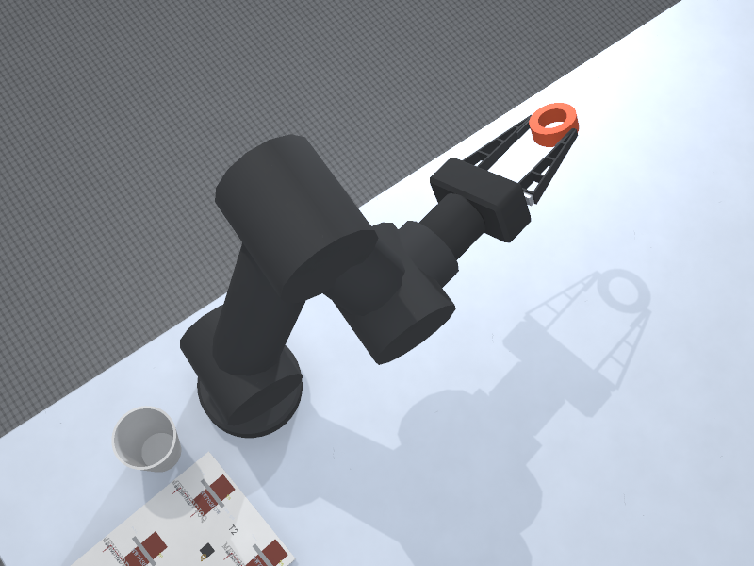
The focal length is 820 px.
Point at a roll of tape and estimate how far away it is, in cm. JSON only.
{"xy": [552, 116], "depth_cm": 92.7}
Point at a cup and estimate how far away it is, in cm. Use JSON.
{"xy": [146, 440], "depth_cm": 102.3}
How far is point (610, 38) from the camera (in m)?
2.07
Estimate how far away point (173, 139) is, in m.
1.91
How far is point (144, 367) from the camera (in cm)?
106.1
